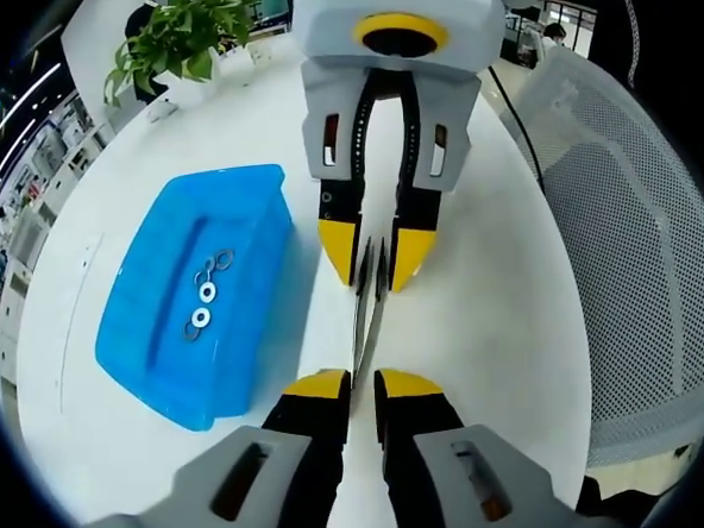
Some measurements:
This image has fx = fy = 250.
Query: Does the camera see the point at (432, 375) from a shorter distance than the point at (418, 133)? Return a boolean.
Result: false
Query: depth from camera for the point at (189, 396)
I need it in cm. Reply in plain English.
Result: Seen from the camera, the point at (189, 396) lies at a depth of 12.4 cm.
Query: Could you tell me how far apart the point at (432, 375) and the point at (189, 396) really are in cm? Reply in plain English.
Result: Measured point to point, the point at (432, 375) and the point at (189, 396) are 15.7 cm apart.
Query: camera distance: the point at (381, 282) less than the point at (199, 114)? Return a boolean.
Result: true
Query: Does the point at (429, 278) lie farther from the camera than the point at (404, 250)? Return a boolean.
Result: true
Query: Measure the straight-line distance from the point at (381, 282) to the point at (418, 133). I need it in cm. Reply in plain English.
Result: The distance from the point at (381, 282) to the point at (418, 133) is 9.6 cm.
